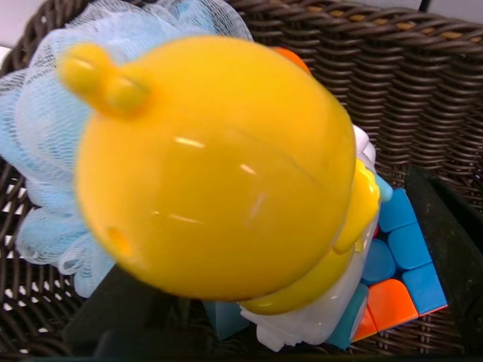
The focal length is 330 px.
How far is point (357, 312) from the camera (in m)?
0.131
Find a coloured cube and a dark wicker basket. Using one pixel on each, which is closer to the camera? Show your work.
Coloured cube: pixel (421, 280), depth: about 14.1 cm
Dark wicker basket: pixel (472, 97), depth: about 16.3 cm
Comparison: 14.1 < 16.3
Closer: coloured cube
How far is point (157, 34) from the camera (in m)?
0.116
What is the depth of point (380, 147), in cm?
21.6
